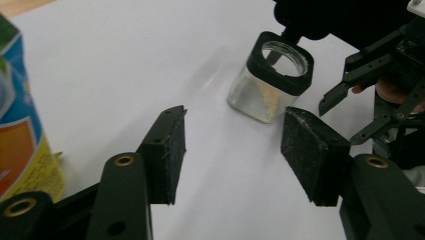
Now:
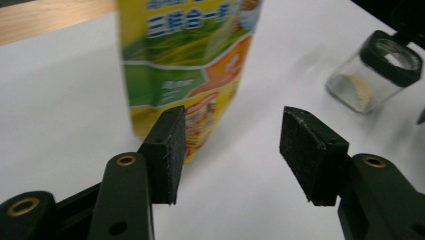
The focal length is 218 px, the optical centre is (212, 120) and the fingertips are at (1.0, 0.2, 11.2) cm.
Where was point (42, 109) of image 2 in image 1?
out of view
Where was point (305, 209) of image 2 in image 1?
out of view
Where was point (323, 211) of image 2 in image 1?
out of view
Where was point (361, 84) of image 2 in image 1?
[266, 89]
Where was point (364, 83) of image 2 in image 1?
[268, 88]
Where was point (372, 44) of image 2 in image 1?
[256, 54]
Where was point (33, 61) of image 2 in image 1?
out of view
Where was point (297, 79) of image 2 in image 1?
[195, 97]
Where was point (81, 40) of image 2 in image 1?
out of view
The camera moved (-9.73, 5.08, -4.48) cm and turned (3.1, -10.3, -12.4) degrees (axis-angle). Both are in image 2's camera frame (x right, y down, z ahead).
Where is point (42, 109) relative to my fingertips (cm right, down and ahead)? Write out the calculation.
Same point in image 1: out of view, so can't triangulate
Estimated depth ≈ 20.8 cm
Right of the camera ≈ -16.4 cm
Down from the camera ≈ -1.0 cm
Offset = (right, down, depth) - fingertips = (-16.4, -1.0, 20.8) - (1.0, 0.2, 11.2) = (-17.4, -1.2, 9.6) cm
Would the fingertips close on that exact spot? no
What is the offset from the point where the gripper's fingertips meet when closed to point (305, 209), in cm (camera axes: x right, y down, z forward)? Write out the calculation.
Same point in image 1: out of view, so can't triangulate
Estimated depth ≈ 22.6 cm
Right of the camera ≈ 9.7 cm
Down from the camera ≈ 9.4 cm
Offset = (right, down, depth) - fingertips = (9.7, 9.4, 22.6) - (1.0, 0.2, 11.2) = (8.7, 9.2, 11.4) cm
Would the fingertips close on that exact spot? no
